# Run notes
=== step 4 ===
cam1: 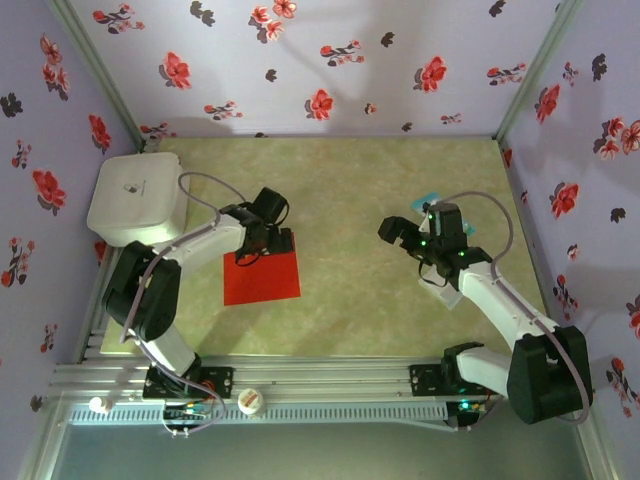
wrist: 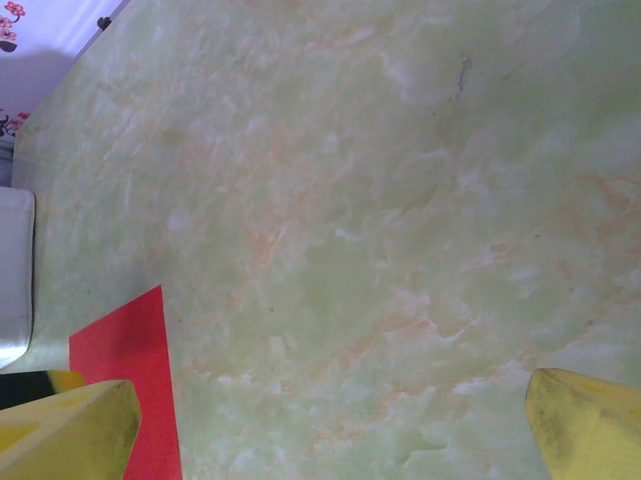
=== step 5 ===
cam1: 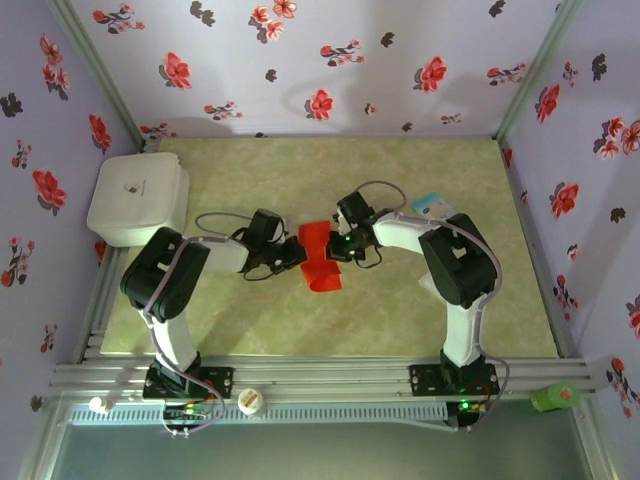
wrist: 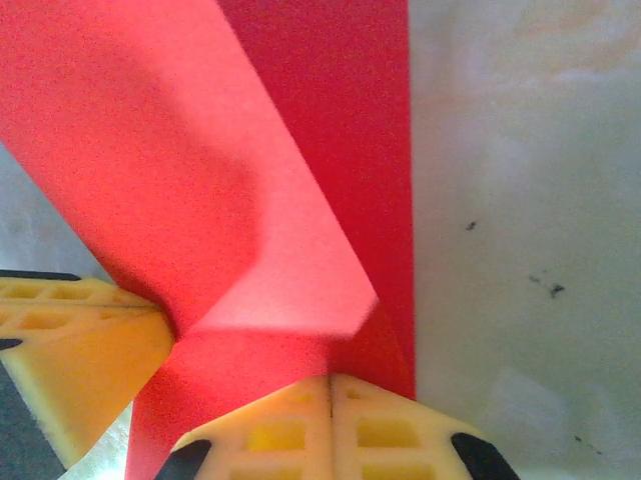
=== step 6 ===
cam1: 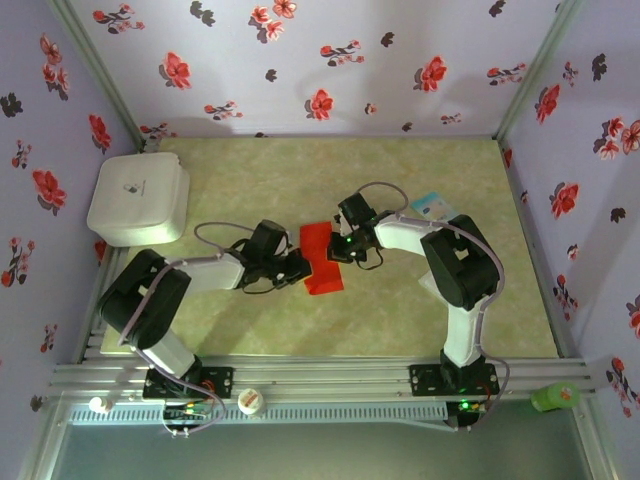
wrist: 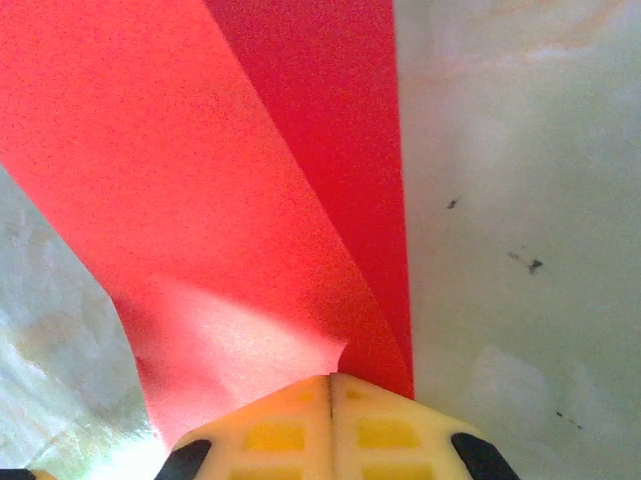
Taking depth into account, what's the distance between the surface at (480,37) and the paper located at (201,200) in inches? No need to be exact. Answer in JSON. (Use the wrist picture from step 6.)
{"value_in": 3}
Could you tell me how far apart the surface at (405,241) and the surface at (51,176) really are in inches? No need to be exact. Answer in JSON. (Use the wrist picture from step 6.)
{"value_in": 5}
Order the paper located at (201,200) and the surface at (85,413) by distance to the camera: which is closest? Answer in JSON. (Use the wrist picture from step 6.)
{"value": "paper located at (201,200)"}
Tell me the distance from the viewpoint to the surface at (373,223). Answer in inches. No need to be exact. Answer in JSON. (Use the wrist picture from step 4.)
{"value_in": 9}
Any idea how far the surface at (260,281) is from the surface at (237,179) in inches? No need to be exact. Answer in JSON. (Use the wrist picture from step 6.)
{"value_in": 1}
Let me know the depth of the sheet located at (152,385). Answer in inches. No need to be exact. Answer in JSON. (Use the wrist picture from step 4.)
{"value_in": 13}
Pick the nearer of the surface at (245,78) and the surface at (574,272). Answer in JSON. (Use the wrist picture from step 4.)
{"value": "surface at (574,272)"}
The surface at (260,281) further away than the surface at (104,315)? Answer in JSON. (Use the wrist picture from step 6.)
{"value": false}
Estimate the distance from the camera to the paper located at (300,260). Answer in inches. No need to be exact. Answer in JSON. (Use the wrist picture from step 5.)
{"value_in": 3}
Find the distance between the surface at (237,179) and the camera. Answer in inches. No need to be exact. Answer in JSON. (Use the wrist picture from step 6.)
{"value_in": 4}
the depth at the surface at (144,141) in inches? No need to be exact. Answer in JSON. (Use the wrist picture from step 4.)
{"value_in": 16}
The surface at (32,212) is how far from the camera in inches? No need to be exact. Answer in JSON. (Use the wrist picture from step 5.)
{"value_in": 6}
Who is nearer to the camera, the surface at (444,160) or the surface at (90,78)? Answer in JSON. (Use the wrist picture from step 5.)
{"value": "surface at (444,160)"}
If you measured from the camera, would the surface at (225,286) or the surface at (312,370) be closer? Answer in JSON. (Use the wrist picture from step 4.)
{"value": "surface at (312,370)"}
